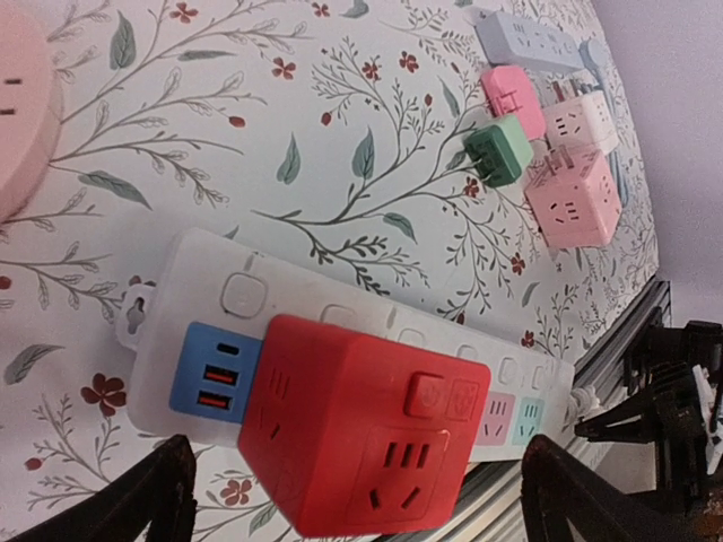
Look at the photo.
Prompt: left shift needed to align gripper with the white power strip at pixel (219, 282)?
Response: yes

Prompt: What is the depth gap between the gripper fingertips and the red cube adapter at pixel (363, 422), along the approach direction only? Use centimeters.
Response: 0.6

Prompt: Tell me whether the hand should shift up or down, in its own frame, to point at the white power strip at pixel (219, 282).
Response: up

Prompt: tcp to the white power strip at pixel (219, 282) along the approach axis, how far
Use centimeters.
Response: 5.7

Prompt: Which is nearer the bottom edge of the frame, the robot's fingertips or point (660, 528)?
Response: point (660, 528)

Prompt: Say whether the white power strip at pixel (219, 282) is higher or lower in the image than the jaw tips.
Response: higher

